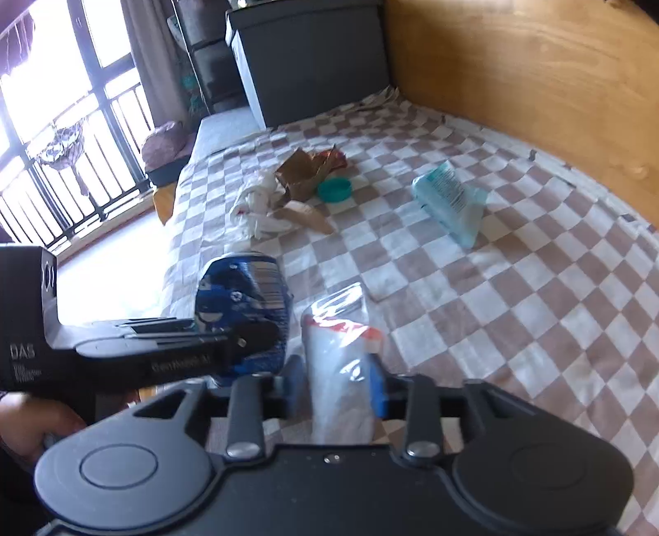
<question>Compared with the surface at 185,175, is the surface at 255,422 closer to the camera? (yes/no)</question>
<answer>Yes.</answer>
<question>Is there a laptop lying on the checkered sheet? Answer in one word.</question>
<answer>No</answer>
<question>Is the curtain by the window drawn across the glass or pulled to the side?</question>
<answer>Pulled to the side</answer>
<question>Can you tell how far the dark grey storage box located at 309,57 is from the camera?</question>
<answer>The dark grey storage box located at 309,57 has a depth from the camera of 57.6 centimeters.</answer>
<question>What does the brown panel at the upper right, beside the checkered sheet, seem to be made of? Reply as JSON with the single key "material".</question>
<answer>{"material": "wood"}</answer>
